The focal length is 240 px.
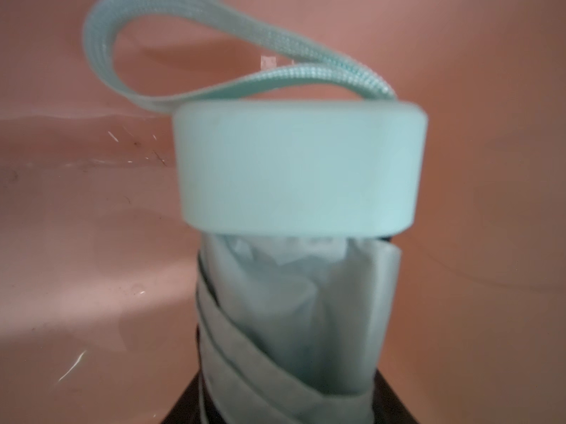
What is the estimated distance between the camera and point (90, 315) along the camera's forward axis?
14.9 cm

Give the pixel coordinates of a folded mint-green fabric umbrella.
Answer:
(297,165)

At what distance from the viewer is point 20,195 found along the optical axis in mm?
139

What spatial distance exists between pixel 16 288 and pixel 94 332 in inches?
1.90

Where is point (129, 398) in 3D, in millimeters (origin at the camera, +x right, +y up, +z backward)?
(-101, -115, -155)

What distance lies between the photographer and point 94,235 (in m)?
0.148

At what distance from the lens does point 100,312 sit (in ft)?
0.492

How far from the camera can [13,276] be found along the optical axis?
0.458 feet

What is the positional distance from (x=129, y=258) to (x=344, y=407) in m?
0.148

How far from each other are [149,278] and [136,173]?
6.4 centimetres

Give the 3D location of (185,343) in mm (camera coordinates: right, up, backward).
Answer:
(-66, -84, -161)

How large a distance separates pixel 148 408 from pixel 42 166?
0.158 meters

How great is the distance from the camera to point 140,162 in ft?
0.497

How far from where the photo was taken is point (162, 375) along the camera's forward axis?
0.158 metres

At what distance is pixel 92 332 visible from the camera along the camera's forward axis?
14.9 cm
